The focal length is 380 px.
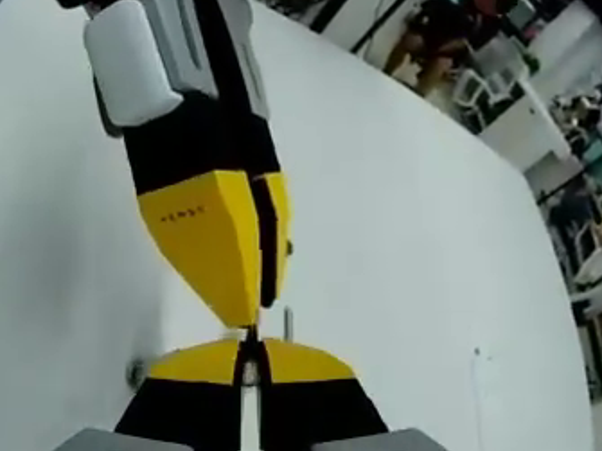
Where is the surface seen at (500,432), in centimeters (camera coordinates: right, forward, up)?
(26.3, 38.2, -26.8)

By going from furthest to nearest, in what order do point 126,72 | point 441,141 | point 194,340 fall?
point 441,141
point 194,340
point 126,72

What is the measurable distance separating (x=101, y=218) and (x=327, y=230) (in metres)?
0.20

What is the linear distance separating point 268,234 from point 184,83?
59mm

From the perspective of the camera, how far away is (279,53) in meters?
0.45

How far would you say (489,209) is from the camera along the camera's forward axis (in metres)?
0.64

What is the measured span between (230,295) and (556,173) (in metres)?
4.26

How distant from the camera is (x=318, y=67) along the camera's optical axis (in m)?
0.49

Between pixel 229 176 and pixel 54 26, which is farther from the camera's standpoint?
pixel 54 26

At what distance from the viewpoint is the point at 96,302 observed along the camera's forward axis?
19.6 cm

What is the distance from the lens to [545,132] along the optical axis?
2.94 m

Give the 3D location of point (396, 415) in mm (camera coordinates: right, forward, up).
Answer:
(89, 297, -167)

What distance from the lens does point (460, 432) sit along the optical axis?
1.109 feet

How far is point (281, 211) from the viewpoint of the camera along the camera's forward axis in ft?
0.44

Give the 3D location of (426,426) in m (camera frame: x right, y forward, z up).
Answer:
(0.126, 0.312, -0.193)

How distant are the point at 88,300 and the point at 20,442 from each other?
9.7cm

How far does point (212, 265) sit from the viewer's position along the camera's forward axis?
0.10 m

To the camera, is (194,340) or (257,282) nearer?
(257,282)

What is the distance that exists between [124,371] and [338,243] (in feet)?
0.71

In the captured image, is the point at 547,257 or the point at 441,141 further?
the point at 547,257

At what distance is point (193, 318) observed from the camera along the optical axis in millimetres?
232

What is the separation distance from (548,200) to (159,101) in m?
4.44

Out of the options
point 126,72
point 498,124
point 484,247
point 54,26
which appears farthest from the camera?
point 498,124
